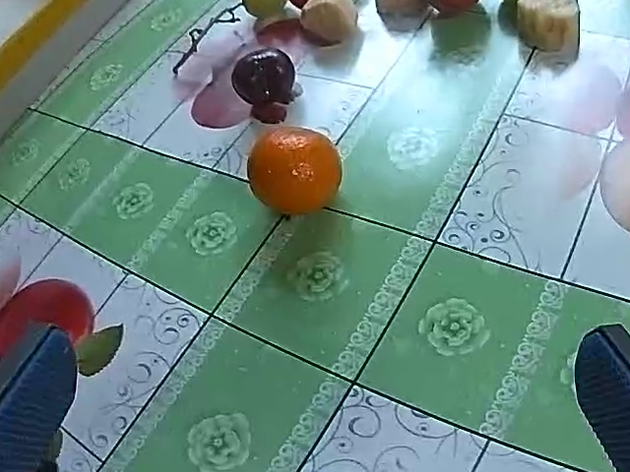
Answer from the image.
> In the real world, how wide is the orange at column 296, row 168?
Around 0.035 m across.
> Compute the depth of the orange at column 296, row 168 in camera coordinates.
That's 0.215 m.
